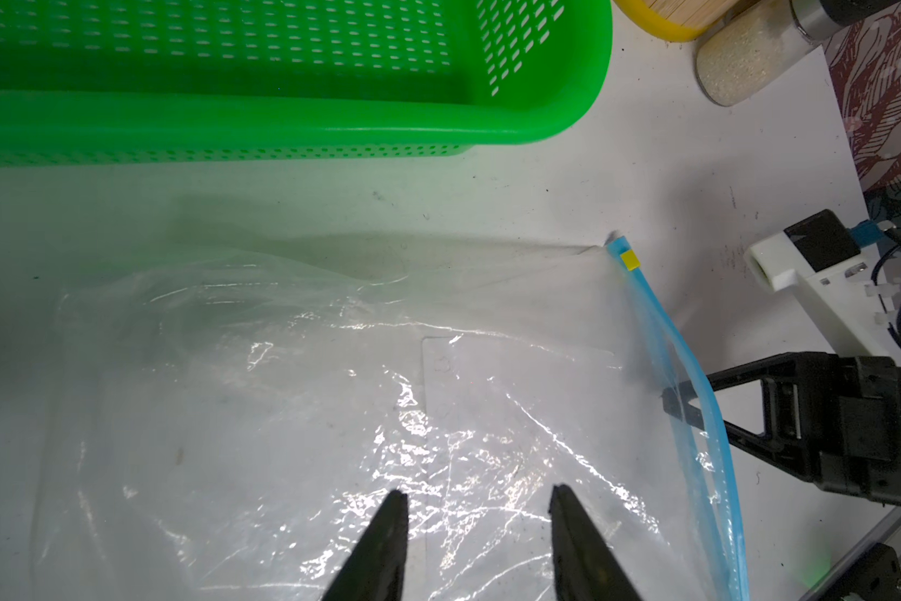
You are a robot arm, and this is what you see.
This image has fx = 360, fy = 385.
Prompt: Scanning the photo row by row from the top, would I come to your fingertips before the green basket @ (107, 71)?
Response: No.

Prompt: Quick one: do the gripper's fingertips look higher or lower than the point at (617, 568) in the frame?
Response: The gripper's fingertips are higher in the frame.

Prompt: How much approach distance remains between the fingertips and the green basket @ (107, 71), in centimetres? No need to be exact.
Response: 15 cm in the pointing direction.

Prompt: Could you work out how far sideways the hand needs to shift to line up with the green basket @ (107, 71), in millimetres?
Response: My estimate is 187 mm to the left.

